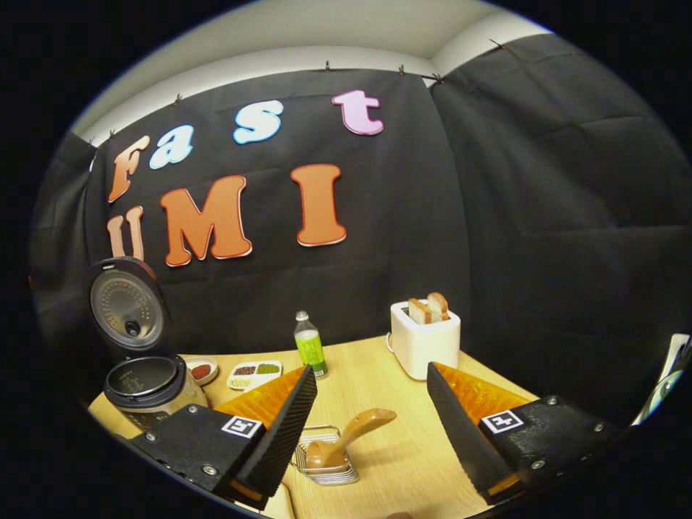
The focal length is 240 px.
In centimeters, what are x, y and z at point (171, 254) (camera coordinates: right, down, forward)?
(-65.5, -2.3, 67.9)

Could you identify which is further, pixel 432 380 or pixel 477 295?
pixel 477 295

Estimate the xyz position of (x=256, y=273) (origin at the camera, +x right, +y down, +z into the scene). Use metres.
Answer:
(-0.306, 0.053, 0.740)

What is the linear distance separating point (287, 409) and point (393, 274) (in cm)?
75.0

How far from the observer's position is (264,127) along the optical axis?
693 mm

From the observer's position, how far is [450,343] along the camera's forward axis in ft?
1.35

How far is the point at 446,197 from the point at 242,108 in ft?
3.07

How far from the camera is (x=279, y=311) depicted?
2.501ft

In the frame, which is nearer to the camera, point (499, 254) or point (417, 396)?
point (417, 396)

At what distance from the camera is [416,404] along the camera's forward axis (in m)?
0.36

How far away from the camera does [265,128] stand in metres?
0.69

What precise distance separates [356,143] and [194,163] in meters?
0.63

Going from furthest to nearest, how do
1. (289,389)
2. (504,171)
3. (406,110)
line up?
1. (406,110)
2. (504,171)
3. (289,389)

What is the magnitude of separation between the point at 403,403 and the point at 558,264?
0.61 m

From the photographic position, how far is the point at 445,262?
83.0cm

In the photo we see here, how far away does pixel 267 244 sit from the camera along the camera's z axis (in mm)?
737

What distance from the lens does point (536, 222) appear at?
524 mm

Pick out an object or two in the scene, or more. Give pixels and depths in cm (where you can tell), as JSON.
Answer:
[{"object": "chopstick holder", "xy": [334, 476]}, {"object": "rice cooker", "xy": [148, 389]}, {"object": "bottle", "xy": [310, 344], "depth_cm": 51.7}, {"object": "wooden spoon", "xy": [347, 437]}]
